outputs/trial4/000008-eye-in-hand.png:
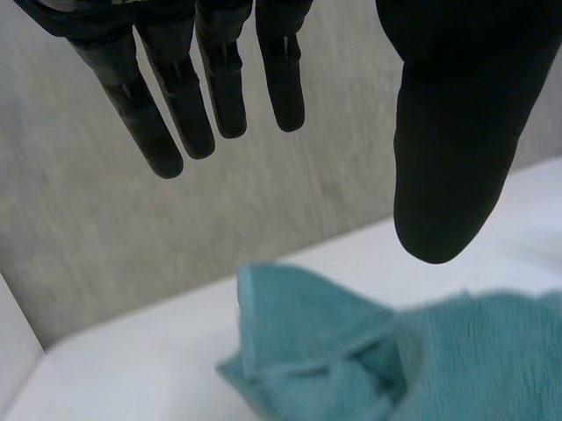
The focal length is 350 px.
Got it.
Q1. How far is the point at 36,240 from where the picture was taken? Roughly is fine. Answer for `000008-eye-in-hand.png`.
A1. 23 in

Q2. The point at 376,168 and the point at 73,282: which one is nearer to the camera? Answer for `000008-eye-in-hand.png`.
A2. the point at 73,282

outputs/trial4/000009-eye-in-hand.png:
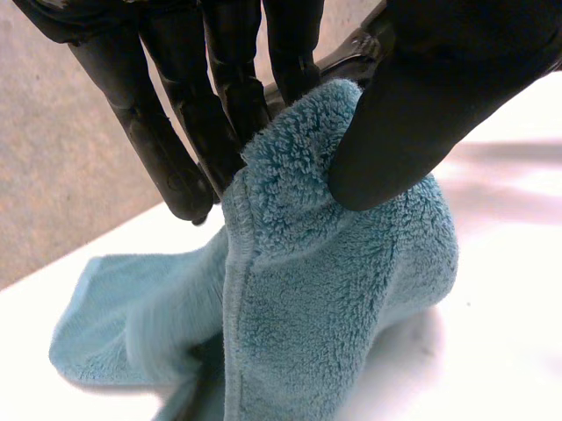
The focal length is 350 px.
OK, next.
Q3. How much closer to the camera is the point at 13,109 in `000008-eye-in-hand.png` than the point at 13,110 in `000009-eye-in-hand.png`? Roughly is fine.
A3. 3 in

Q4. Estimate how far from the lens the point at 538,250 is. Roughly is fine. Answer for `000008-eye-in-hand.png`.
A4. 21 in

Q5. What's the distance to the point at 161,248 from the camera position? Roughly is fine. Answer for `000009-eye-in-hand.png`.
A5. 24 in

